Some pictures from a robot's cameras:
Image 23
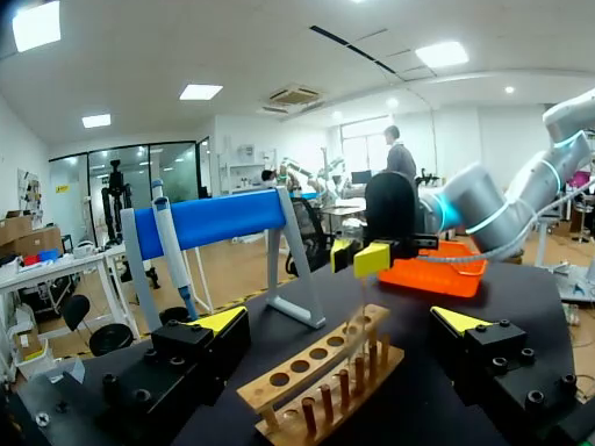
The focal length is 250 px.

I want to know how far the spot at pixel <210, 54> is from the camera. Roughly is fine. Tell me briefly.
Roughly 7 ft.
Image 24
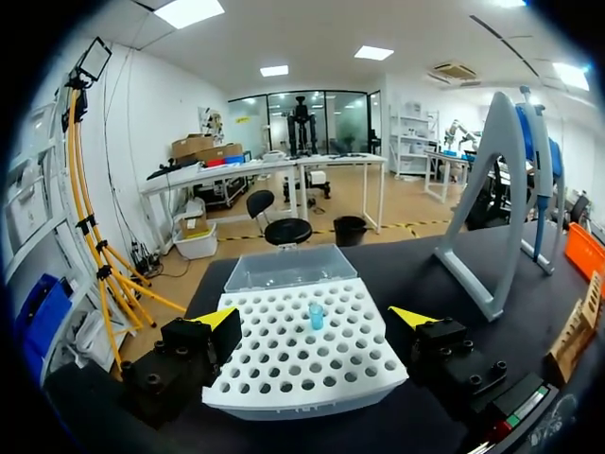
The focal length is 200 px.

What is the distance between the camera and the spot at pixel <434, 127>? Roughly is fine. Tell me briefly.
12 ft from the camera.
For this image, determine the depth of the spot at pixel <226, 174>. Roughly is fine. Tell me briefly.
The depth is 5 ft.
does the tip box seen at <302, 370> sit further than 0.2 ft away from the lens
yes
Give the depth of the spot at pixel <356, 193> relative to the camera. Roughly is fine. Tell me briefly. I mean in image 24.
Somewhere near 10 ft.
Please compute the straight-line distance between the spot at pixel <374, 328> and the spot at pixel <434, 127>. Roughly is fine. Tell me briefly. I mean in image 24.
~17 ft
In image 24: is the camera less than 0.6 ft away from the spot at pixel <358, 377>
yes
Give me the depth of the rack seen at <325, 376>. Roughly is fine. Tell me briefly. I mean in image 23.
Estimated at 1 ft.
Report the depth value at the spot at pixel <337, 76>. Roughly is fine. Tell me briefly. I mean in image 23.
About 11 ft from the camera.
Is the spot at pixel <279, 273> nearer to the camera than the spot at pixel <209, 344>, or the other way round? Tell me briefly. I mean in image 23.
The spot at pixel <209, 344>, by the look of it.
